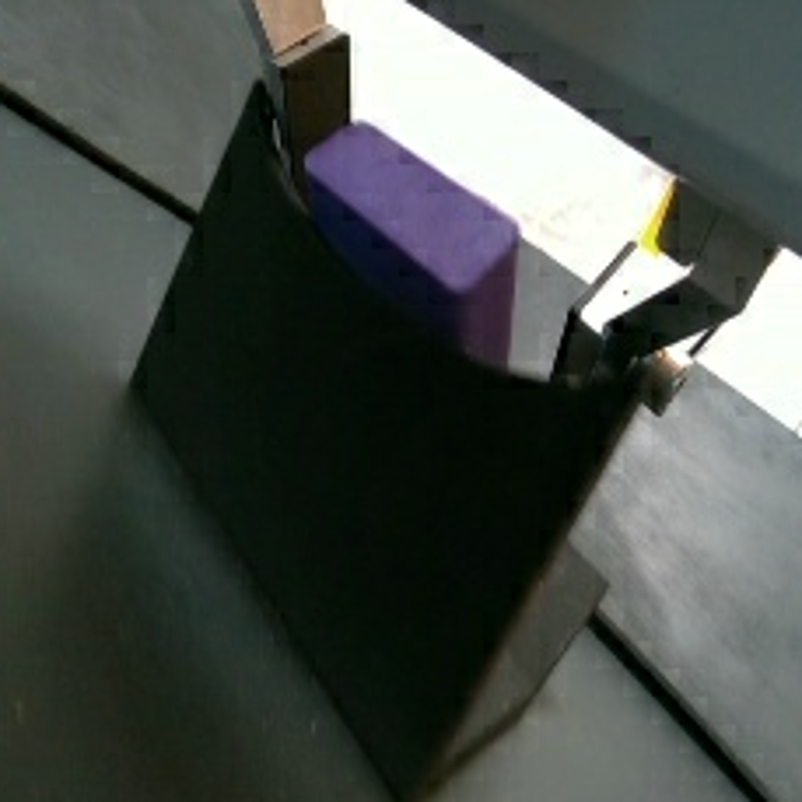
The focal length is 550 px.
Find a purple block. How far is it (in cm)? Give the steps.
Location: (443, 253)
Endpoints: (309, 159), (511, 303)
Apparent span = √((511 − 309)² + (303 − 159)²) = 248 px
Physical span ≈ 5.5 cm
Depth = focal length × physical span ÷ apparent span = 550 × 5.5 ÷ 248 = 12.2 cm
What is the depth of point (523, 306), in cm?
44.0
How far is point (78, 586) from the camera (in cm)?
9.2
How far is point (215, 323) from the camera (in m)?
0.14
